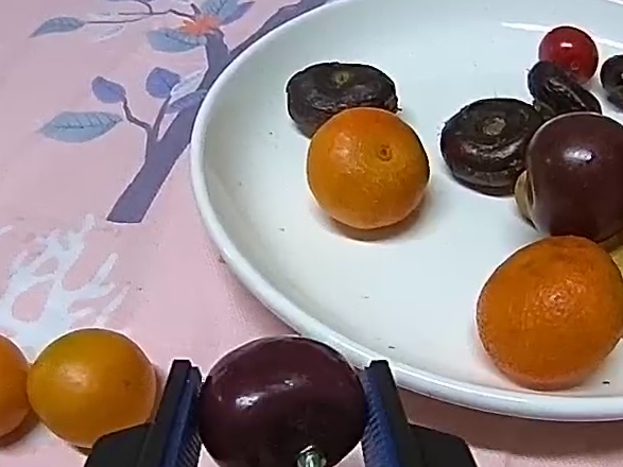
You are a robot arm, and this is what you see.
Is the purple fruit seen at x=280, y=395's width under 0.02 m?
No

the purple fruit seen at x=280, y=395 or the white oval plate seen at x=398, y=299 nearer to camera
That's the purple fruit.

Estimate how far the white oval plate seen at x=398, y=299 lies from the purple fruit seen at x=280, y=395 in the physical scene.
Roughly 10.3 cm.

